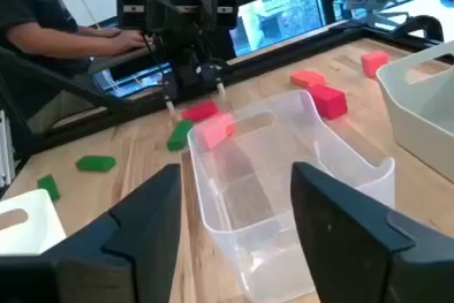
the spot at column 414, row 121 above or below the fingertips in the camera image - above
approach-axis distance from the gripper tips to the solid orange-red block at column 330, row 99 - 37.1 cm
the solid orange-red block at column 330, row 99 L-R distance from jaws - right by 15.3 cm
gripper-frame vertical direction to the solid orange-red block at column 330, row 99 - down
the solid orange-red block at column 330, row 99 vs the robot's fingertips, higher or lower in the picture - higher
